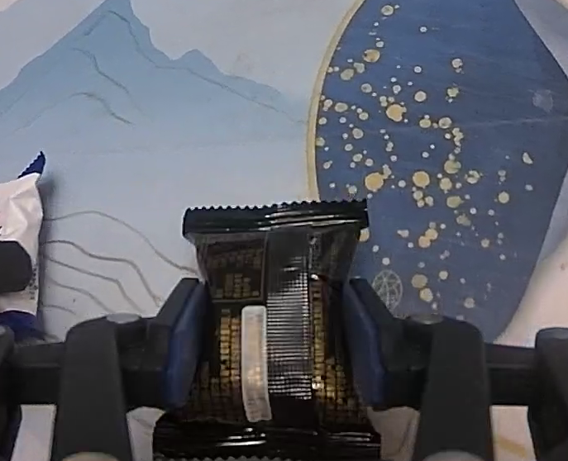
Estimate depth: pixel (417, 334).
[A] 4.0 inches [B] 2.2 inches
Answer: A
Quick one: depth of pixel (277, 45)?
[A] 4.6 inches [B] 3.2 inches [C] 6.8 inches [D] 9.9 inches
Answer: D
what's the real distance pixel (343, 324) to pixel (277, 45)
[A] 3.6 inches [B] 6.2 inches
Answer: B
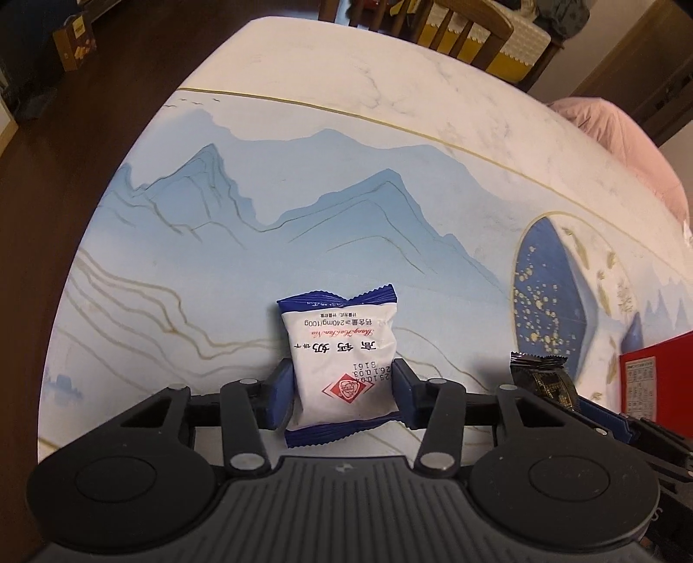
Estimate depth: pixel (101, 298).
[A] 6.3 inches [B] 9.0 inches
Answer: A
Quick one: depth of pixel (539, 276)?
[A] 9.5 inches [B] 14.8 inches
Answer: A
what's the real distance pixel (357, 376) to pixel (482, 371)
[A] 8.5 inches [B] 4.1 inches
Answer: B
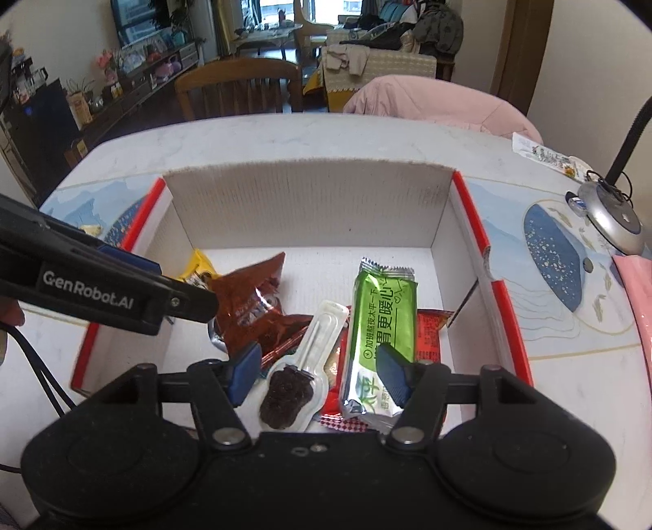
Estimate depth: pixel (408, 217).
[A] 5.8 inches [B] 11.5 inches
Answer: B
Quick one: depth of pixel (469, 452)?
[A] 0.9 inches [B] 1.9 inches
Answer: B
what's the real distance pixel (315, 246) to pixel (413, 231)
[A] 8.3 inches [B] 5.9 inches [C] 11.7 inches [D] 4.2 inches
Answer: D
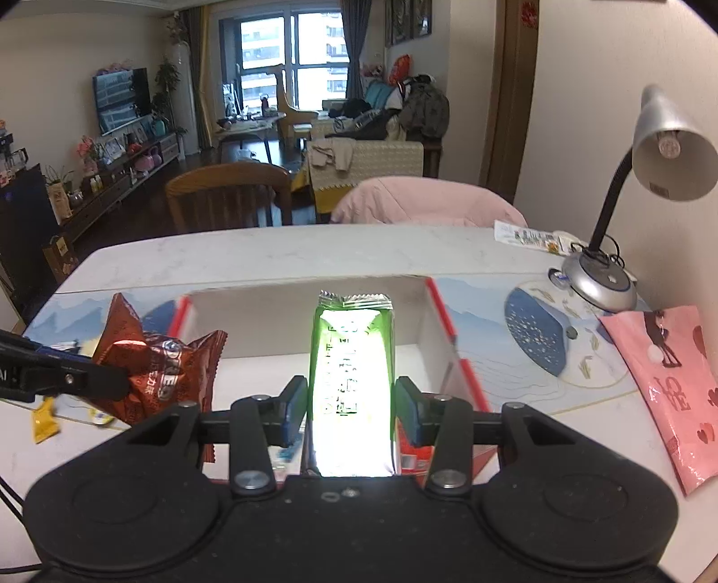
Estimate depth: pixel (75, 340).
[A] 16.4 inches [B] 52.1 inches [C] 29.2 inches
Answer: A
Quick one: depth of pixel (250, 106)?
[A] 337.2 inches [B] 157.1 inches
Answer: B
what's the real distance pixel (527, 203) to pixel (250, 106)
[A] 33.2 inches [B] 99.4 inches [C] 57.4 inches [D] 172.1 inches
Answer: D
